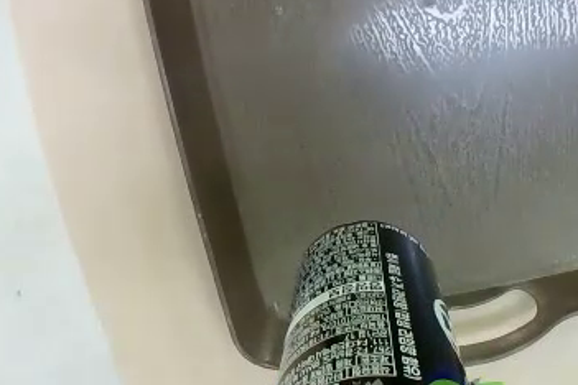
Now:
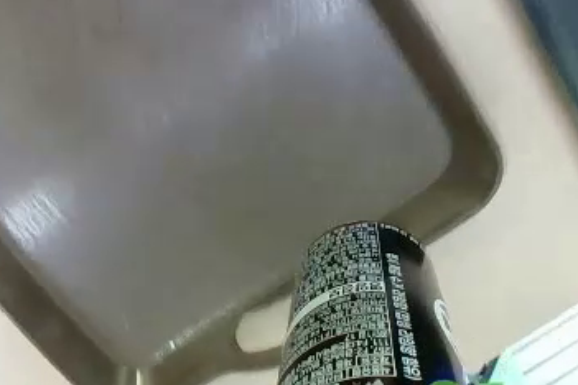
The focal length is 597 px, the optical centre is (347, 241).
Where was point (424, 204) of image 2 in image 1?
out of view
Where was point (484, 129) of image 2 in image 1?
out of view
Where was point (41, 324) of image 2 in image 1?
[221, 241]
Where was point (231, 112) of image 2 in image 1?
[507, 135]
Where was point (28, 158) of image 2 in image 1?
[302, 80]
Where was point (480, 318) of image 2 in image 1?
out of view
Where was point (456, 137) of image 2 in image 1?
out of view
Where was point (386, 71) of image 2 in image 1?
out of view
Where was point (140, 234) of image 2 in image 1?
[370, 199]
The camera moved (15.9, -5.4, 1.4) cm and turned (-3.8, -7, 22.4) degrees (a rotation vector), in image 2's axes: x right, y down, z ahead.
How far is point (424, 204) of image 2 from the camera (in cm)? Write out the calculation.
Same point in image 1: out of view, so can't triangulate
Estimated depth ≈ 32.7 cm
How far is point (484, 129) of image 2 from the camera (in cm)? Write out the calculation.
Same point in image 1: out of view, so can't triangulate
Estimated depth ≈ 29.6 cm
